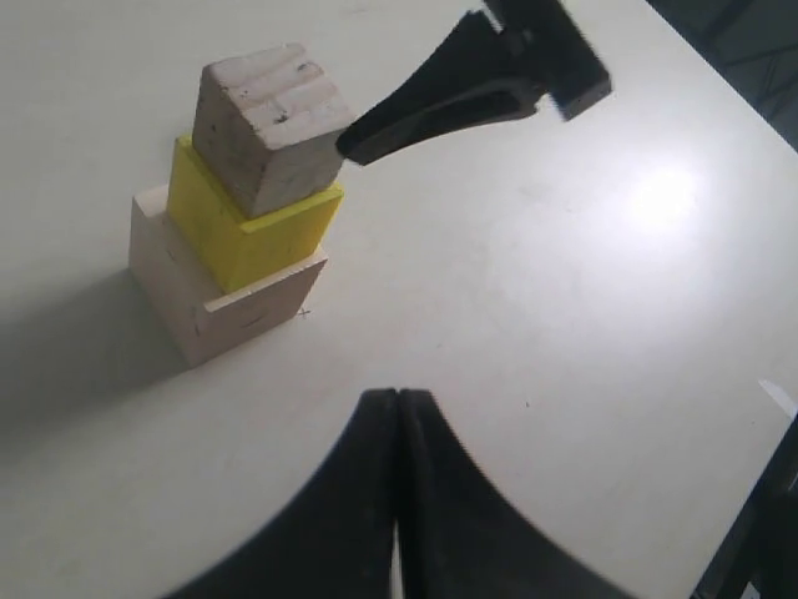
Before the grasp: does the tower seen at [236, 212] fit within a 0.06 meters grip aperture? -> No
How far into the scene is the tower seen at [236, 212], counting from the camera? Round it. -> Roughly 0.28 meters from the viewpoint.
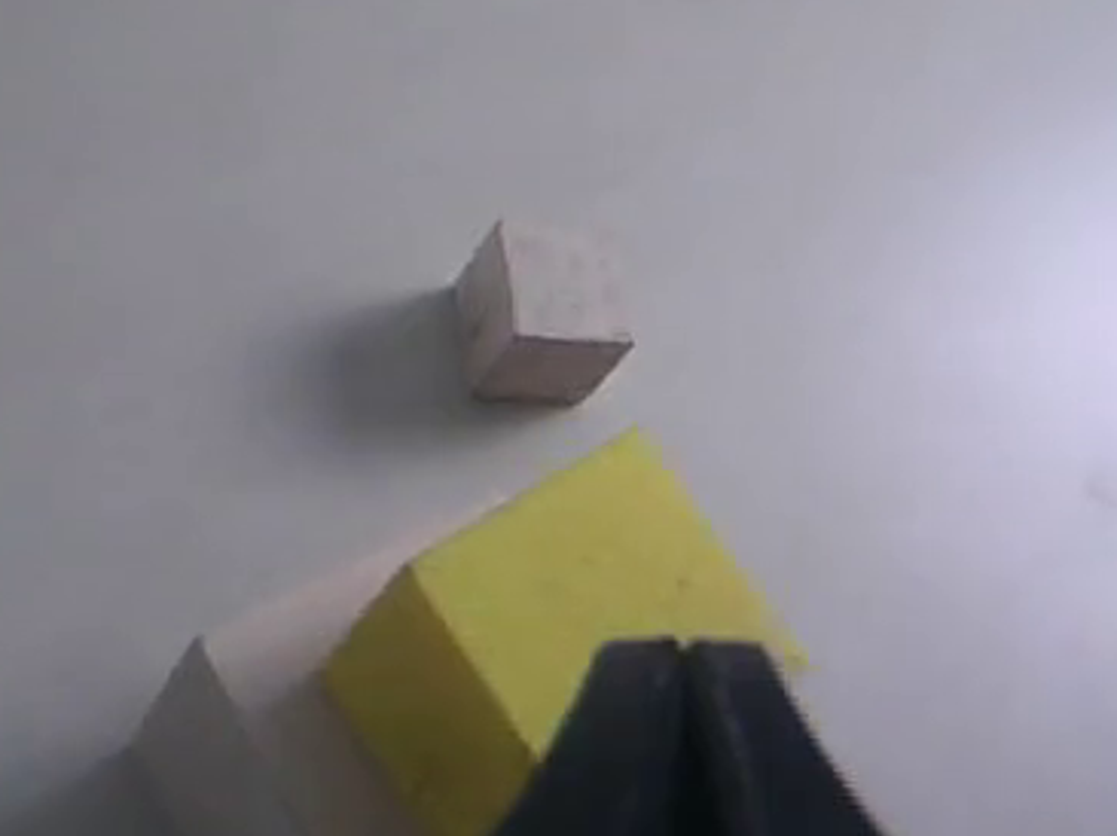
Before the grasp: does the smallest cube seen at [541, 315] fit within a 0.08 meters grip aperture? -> Yes
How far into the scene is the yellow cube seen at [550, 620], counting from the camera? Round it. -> Roughly 0.27 meters from the viewpoint.
